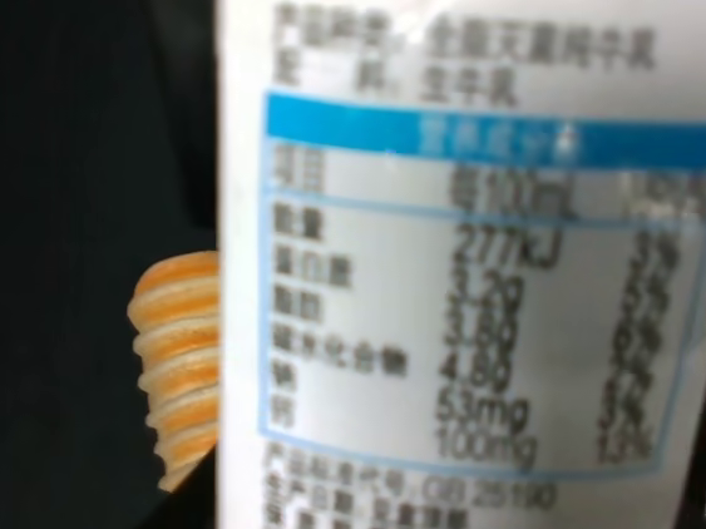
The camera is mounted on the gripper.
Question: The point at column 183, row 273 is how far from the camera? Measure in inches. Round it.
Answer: 13 in

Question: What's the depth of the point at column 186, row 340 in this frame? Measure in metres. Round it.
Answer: 0.32 m

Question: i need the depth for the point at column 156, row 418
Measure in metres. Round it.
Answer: 0.32 m

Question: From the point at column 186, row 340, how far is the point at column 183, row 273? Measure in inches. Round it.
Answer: 1 in

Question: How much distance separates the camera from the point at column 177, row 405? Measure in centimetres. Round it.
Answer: 31 cm

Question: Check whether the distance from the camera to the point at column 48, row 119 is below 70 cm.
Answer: Yes

